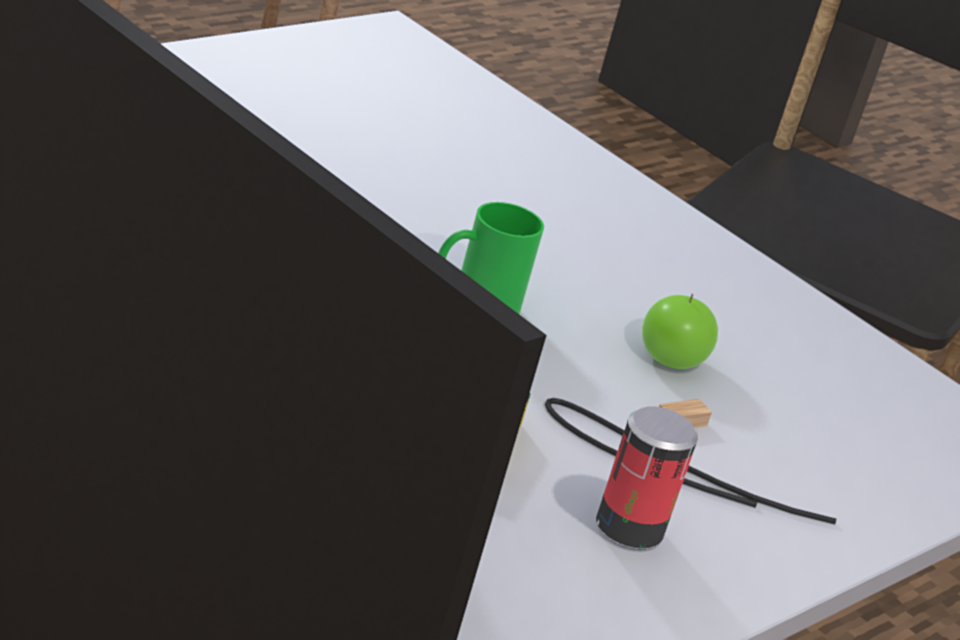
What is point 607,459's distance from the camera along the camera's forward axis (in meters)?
2.020

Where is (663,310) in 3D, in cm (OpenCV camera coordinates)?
(19.4, -1.0, 216.8)

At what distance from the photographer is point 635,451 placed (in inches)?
72.89

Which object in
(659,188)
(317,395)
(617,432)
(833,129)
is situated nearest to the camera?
(317,395)

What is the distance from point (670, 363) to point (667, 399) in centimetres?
4.9

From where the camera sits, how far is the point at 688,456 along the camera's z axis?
6.090 ft

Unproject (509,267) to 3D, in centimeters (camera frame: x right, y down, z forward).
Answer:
(3.1, -5.5, 215.1)

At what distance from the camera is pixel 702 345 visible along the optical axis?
2.162 meters

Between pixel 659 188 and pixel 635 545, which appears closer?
pixel 635 545

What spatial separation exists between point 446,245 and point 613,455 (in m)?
0.295

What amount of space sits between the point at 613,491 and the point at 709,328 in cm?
34.1

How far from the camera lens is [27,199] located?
170.2cm

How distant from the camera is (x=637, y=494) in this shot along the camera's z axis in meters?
1.866

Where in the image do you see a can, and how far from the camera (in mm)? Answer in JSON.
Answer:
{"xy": [646, 477], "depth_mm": 1855}

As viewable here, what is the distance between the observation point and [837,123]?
4512mm

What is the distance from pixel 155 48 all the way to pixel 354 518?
388mm

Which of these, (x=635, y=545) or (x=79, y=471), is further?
(x=635, y=545)

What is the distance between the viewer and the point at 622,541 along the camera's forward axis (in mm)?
1893
